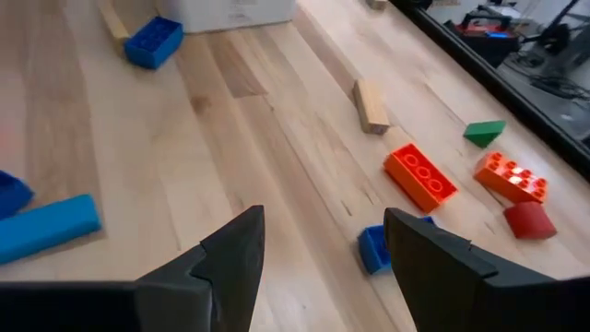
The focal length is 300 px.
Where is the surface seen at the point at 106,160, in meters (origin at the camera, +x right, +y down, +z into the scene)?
(-0.158, -0.005, 0.243)

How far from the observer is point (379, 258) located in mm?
217

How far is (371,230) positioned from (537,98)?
8.546 feet

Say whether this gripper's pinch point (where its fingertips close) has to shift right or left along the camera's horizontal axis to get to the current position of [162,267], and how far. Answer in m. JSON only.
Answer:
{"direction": "left", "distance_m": 0.040}

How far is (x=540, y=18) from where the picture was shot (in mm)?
2570

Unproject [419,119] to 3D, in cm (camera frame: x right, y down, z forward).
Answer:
(14.5, -5.8, 36.1)

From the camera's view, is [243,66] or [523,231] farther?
[243,66]

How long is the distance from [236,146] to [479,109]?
1.080ft

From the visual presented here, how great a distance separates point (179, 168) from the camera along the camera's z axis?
0.25 metres

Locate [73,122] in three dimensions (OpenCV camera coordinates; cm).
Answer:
(-19.7, -3.9, 25.7)

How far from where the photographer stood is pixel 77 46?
31.3cm

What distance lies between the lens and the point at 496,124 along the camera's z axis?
34.6 centimetres

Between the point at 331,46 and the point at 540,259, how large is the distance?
34.0 centimetres

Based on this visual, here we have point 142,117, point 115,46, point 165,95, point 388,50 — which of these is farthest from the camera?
point 388,50

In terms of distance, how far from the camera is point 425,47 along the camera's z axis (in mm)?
472

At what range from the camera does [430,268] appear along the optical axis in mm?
75

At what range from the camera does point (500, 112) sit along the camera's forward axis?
1.332 ft

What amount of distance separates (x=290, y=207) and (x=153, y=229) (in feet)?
0.35

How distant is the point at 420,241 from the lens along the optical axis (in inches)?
3.14

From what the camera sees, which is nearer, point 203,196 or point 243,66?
point 203,196

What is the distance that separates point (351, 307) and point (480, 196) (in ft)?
0.62

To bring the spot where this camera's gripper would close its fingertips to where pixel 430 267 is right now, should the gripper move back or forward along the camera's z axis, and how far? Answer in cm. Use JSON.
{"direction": "back", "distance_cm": 3.4}

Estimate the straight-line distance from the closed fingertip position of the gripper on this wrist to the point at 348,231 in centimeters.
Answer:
14.9

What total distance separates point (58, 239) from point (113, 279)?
0.145 ft

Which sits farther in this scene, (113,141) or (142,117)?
(142,117)

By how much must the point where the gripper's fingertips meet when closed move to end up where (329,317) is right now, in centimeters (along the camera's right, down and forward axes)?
(1.0, 8.6, 9.8)

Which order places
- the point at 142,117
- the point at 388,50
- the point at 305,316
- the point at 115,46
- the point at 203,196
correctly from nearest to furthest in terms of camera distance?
the point at 305,316, the point at 203,196, the point at 142,117, the point at 115,46, the point at 388,50
